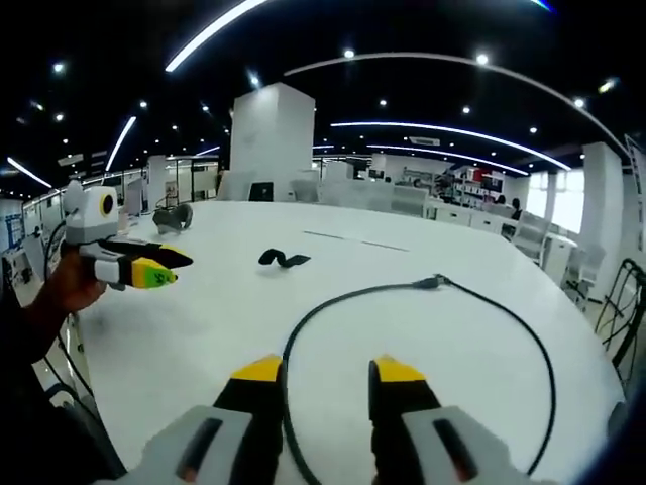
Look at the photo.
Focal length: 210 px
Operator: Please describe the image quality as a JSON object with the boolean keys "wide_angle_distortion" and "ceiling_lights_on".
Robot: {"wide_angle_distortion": true, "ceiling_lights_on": true}
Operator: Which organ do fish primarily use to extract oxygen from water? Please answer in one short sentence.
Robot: Fish primarily use their gills to extract oxygen from water.
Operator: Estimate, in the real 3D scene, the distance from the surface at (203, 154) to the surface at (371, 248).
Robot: ~24 feet
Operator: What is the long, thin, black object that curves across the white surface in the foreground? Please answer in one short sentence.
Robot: It is a black cable.
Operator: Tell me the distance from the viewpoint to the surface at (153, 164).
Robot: ~16 feet
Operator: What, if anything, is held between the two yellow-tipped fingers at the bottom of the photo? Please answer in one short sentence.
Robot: Nothing is held between the two yellow-tipped fingers.
